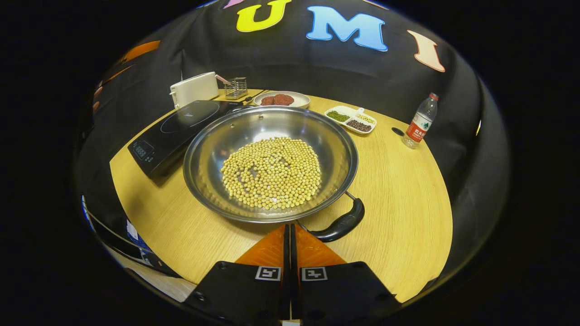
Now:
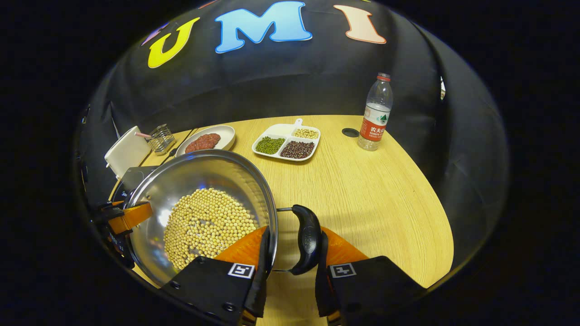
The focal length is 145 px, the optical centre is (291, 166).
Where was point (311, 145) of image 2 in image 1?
[368, 126]
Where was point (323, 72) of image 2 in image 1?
[389, 79]
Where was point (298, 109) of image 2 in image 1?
[361, 101]
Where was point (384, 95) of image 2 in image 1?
[430, 109]
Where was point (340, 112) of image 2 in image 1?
[393, 114]
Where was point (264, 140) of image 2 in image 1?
[333, 112]
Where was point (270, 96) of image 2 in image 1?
[343, 84]
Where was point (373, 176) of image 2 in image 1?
[407, 162]
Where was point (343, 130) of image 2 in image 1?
[392, 128]
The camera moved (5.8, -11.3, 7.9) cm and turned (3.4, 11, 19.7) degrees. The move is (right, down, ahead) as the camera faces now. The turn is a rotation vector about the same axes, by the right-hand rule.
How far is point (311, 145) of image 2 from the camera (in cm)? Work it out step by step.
In image 1: (368, 126)
Lens distortion: too large to triangulate
Depth by eye ≈ 35.9 cm
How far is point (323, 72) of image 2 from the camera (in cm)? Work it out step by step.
In image 1: (389, 79)
Lens distortion: too large to triangulate
Depth by eye ≈ 41.2 cm
